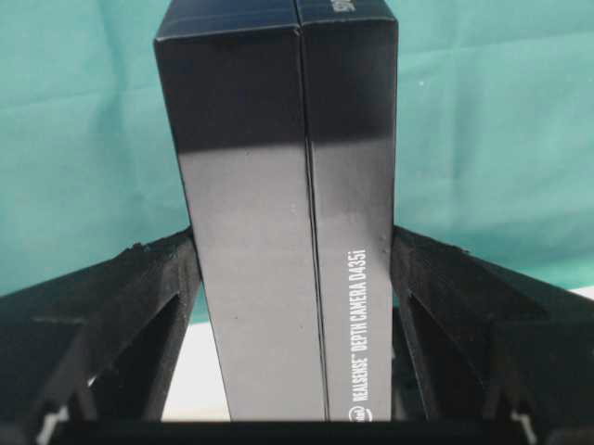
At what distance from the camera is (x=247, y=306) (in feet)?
0.532

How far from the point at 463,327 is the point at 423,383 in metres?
0.032

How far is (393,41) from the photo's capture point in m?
0.124

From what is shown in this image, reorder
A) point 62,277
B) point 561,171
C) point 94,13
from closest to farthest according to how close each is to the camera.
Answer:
1. point 62,277
2. point 94,13
3. point 561,171

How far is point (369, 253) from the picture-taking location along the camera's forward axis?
155mm

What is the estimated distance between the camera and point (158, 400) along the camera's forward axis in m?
0.135

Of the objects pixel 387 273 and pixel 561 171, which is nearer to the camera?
pixel 387 273

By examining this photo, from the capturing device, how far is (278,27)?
122 millimetres

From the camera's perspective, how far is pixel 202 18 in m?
0.128

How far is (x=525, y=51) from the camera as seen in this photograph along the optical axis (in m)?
0.449

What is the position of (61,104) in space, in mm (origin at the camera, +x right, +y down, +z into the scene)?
(-169, -86, 442)

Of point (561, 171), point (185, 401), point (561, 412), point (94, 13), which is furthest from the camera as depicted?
point (185, 401)

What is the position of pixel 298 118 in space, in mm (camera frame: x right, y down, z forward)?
(3, -23, 133)

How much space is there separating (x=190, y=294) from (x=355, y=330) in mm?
47

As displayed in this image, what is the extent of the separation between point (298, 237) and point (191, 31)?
2.25 inches

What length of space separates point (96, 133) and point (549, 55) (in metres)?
0.355

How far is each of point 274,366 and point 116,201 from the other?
0.345 m

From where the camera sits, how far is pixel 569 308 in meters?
0.096

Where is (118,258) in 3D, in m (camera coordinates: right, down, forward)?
(-0.038, 0.009, 0.132)

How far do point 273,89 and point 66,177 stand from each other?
383mm

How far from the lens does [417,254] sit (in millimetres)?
134

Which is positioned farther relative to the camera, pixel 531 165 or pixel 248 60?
pixel 531 165

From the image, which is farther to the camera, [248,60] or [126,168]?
[126,168]
